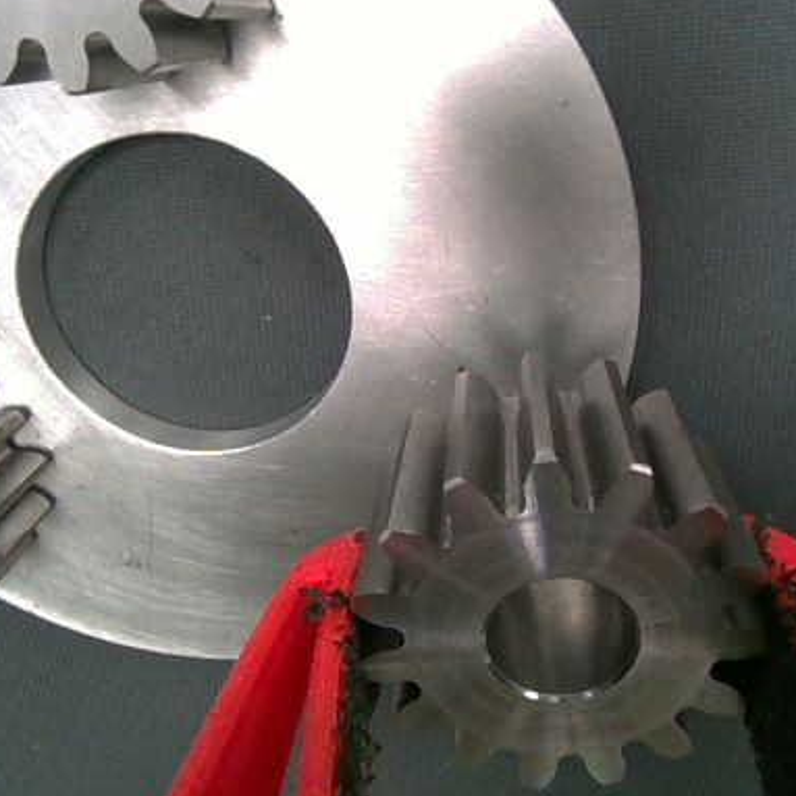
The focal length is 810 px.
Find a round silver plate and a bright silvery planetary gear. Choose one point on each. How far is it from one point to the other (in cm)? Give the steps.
Round silver plate: pixel (422, 92), depth: about 10.5 cm
Bright silvery planetary gear: pixel (562, 566), depth: about 7.8 cm
Difference in the image plane: about 5.7 cm
Depth difference = 10.5 - 7.8 = 2.7 cm
Straight-line distance = sqrt(difference in the image plane^2 + depth difference^2) = sqrt(5.7^2 + 2.7^2) = 6.3 cm
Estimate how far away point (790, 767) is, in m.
0.074
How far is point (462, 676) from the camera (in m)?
0.082
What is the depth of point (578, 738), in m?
0.085
